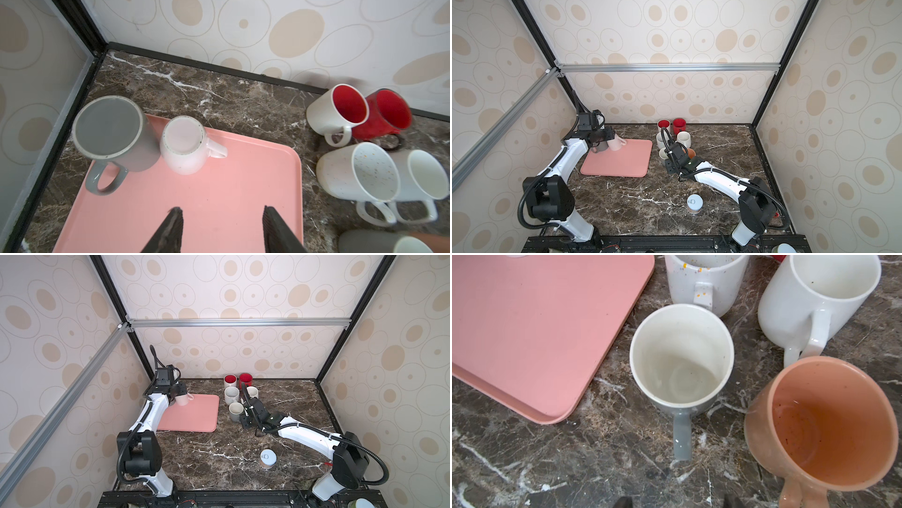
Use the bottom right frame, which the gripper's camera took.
How far is the orange mug at <825, 424> beyond where the jaws currently end, along the gripper axis (centimeters)? 11.7 centimeters
Lateral offset direction of the orange mug at <825, 424> relative to the TCP: left or right? right
